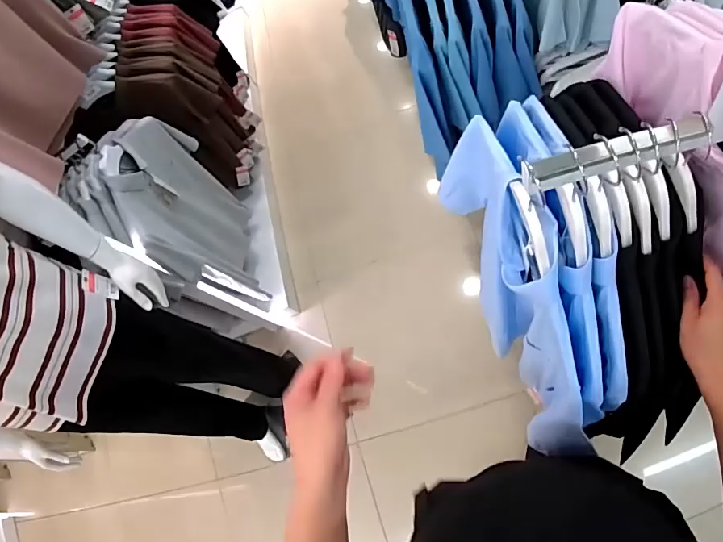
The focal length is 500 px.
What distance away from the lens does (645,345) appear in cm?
49.9

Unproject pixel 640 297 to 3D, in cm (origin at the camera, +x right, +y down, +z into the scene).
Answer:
(31.2, 2.4, 49.6)

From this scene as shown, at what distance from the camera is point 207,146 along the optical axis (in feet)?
5.005

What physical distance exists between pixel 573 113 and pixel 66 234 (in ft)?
2.783

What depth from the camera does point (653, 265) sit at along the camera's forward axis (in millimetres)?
489

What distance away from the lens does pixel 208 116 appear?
1487 mm

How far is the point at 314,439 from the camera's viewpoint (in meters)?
0.457

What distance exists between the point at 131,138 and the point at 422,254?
1.106 meters

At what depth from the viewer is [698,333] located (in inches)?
18.27

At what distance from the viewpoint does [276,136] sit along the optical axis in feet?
7.143

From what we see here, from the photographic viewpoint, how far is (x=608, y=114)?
56.8 centimetres

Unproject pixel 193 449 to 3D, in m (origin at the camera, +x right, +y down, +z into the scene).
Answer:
(-0.683, 0.682, 1.800)

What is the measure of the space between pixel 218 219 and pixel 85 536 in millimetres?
1737

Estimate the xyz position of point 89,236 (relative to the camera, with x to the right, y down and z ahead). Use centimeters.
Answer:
(-50.9, -7.8, 82.6)

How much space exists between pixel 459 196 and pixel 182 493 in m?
1.610

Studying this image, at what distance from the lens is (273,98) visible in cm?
226.4
